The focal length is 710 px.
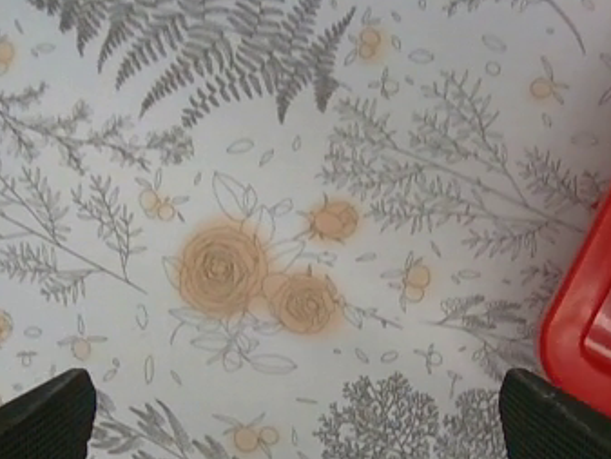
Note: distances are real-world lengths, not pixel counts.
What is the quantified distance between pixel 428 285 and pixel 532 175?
0.214ft

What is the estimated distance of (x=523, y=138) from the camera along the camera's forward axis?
12.39 inches

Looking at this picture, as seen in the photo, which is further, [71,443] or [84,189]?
[84,189]

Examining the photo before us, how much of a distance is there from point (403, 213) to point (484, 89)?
0.065 m

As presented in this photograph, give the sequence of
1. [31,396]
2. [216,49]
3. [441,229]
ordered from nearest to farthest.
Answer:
[31,396]
[441,229]
[216,49]

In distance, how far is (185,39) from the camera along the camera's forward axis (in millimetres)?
341

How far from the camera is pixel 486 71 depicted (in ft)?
1.051

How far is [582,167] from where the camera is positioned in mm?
310

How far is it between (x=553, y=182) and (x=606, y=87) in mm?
46

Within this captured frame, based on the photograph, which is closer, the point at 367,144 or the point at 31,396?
the point at 31,396

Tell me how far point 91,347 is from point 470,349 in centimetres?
17.4

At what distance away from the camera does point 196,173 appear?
33.3cm

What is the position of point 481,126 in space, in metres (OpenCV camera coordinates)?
(0.077, -0.045, 0.318)

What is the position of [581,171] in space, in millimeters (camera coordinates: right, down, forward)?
(119, -25, 310)

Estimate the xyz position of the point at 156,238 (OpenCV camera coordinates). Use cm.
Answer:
(-6.9, 0.5, 33.3)

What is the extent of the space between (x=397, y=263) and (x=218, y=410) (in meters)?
0.105

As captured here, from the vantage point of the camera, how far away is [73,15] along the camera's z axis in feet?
1.149

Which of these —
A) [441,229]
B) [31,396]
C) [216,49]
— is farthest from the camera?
[216,49]

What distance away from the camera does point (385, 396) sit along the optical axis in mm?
310

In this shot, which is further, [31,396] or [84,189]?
[84,189]

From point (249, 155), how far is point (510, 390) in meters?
0.211

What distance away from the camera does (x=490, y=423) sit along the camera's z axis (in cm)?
30.3

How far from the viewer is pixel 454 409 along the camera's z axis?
12.04 inches
